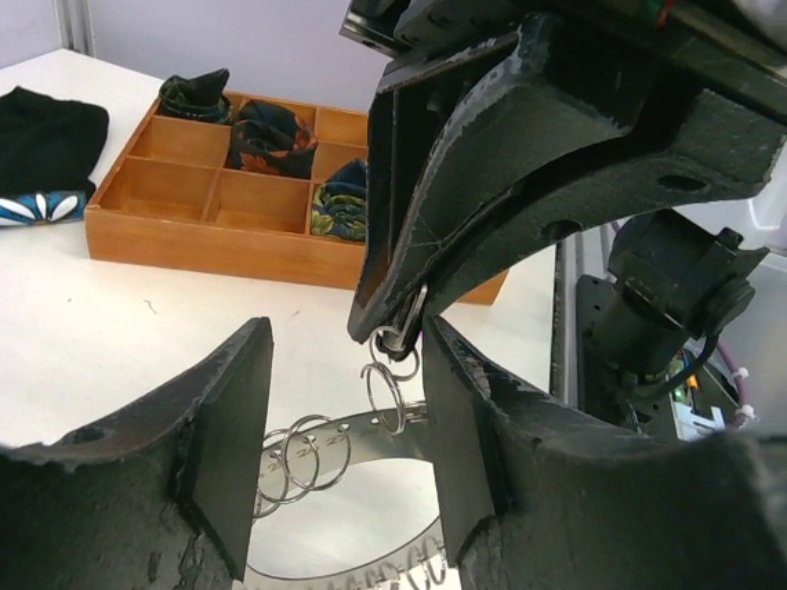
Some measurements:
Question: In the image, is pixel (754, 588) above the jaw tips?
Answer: no

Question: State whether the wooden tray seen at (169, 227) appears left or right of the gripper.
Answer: left

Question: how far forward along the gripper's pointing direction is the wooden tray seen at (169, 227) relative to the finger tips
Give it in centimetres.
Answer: approximately 20 cm

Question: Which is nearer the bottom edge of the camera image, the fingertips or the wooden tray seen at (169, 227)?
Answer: the fingertips

